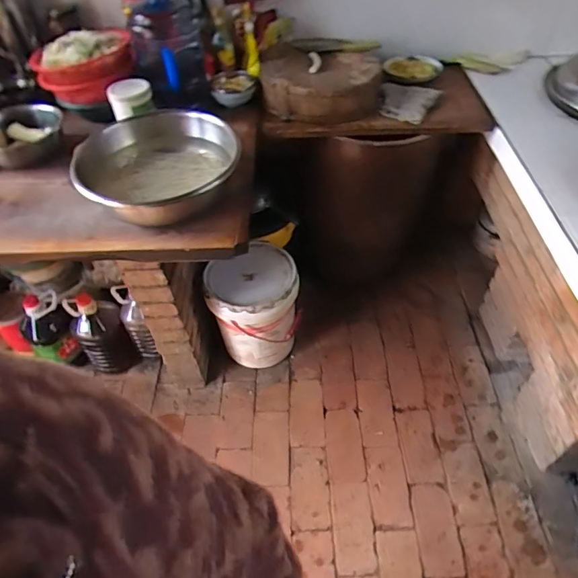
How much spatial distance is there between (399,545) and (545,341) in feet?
2.099

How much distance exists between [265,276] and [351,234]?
0.315 m

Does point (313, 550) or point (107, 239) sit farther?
point (313, 550)

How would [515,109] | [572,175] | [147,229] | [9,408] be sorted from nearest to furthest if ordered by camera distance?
[9,408] → [147,229] → [572,175] → [515,109]

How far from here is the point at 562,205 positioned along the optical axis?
3.710 feet

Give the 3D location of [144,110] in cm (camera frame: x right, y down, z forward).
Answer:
(-35.6, -44.1, 113.3)

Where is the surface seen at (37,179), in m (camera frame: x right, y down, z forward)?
(-0.640, -0.278, 1.167)

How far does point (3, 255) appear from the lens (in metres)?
0.987

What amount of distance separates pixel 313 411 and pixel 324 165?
0.744m

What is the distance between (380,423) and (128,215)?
3.049 feet

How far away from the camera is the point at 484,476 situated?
1273 millimetres

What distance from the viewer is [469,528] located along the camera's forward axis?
1.194 meters

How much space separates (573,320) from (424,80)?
793 mm

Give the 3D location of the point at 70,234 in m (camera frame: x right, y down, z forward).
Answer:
(-0.494, -0.124, 1.039)

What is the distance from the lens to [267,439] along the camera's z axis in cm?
138.0

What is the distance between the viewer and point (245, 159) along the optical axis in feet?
3.335

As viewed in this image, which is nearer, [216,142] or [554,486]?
[216,142]

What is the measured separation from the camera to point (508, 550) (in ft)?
3.797

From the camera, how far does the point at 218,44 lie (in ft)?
4.345

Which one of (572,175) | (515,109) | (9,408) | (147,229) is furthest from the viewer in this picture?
(515,109)

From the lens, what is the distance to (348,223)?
55.70 inches

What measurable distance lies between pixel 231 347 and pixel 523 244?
909 millimetres

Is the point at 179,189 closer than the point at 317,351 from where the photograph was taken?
Yes
